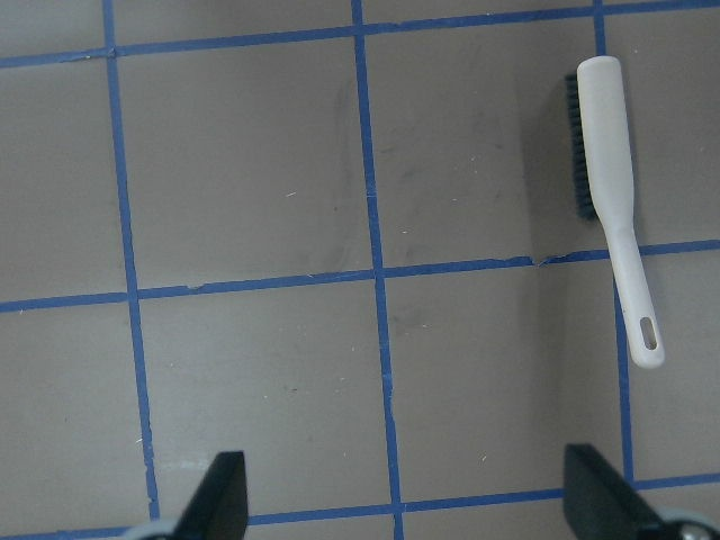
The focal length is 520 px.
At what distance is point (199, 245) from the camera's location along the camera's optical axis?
51.3 centimetres

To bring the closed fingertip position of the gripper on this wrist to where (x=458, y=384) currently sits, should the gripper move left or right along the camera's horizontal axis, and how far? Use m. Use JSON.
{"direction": "right", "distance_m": 0.085}

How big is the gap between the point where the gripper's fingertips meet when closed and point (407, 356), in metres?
0.36

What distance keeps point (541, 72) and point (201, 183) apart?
348 mm

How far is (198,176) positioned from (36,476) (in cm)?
34.4

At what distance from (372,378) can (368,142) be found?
233 mm

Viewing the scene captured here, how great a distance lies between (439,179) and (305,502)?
350 millimetres

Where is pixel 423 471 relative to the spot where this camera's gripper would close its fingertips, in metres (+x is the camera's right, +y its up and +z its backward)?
(0.051, -0.144, -0.366)

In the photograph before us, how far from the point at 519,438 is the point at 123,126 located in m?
0.50

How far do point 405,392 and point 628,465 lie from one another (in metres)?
0.24

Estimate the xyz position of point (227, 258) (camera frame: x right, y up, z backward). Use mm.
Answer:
(-131, 13, -514)

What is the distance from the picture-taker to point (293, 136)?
20.04 inches

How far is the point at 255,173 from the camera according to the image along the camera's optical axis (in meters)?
0.51

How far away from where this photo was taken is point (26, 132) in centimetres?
50.6

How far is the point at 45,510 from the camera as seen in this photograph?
0.53m

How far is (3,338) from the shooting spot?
1.694 feet

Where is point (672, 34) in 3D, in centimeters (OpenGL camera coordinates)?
(30.3, 23.2, -50.6)

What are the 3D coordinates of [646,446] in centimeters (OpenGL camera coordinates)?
(28.9, -17.7, -52.8)

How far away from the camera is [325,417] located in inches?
20.60

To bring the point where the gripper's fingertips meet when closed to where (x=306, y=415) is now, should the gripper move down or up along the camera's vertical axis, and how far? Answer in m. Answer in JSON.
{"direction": "down", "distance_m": 0.086}

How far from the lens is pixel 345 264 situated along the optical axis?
1.693 feet

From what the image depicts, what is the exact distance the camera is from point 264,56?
0.51m
